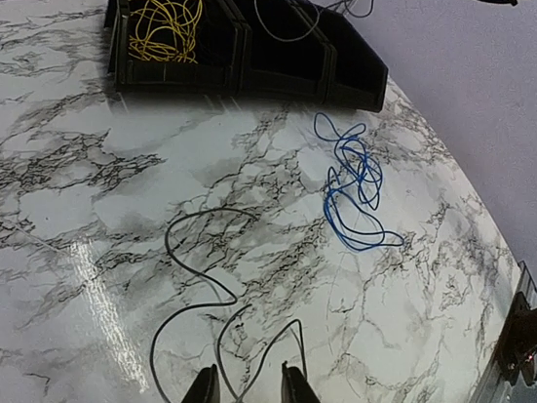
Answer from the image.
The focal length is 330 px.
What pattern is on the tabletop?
It has a marble pattern with dark grey veins on white.
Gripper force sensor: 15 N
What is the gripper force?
The gripper force is 15 N.
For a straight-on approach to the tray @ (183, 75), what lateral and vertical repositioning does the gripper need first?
6.1 centimeters to the left; 8.2 centimeters up.
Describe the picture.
Tangled blue and grey wires lie on a marbled tabletop, with black bins at the back, one of them holding yellow wire.
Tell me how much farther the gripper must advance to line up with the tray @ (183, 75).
24.5 centimeters.
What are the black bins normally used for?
Storing and sorting small items
